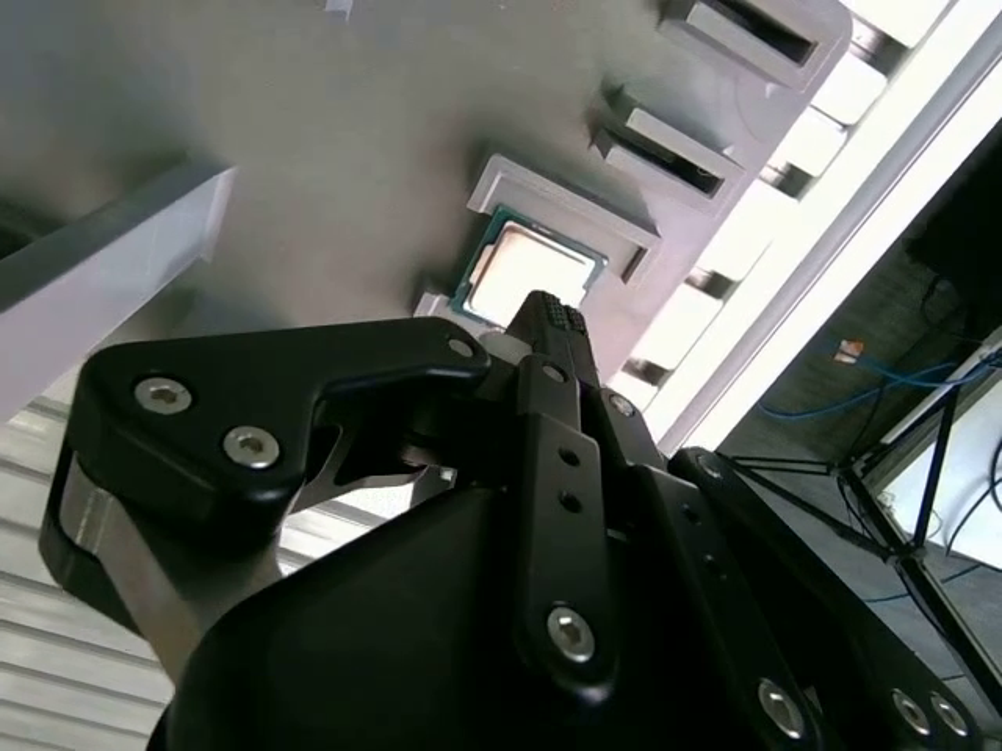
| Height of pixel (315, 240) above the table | 0.0cm |
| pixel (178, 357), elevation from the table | 12.0cm |
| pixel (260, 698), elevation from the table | 16.0cm |
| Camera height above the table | 18.8cm |
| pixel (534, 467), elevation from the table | 12.2cm |
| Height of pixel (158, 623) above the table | 14.6cm |
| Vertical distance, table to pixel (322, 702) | 15.9cm |
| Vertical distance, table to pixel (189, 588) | 14.5cm |
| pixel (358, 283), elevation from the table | 0.0cm |
